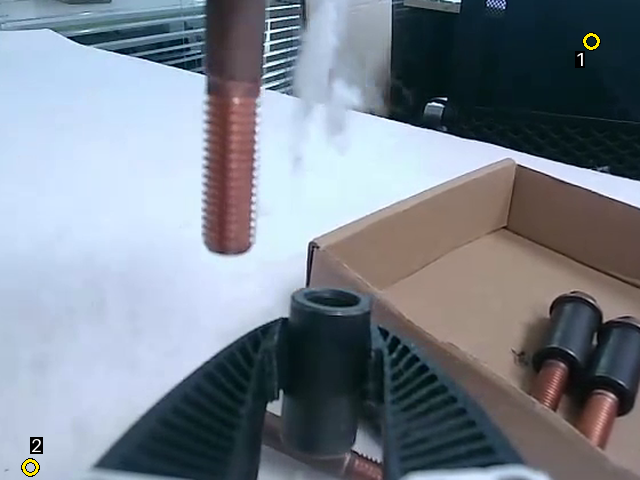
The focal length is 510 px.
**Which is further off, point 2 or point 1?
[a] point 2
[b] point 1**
[b] point 1

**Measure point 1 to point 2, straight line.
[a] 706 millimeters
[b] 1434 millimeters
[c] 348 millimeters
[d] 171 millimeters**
[a] 706 millimeters

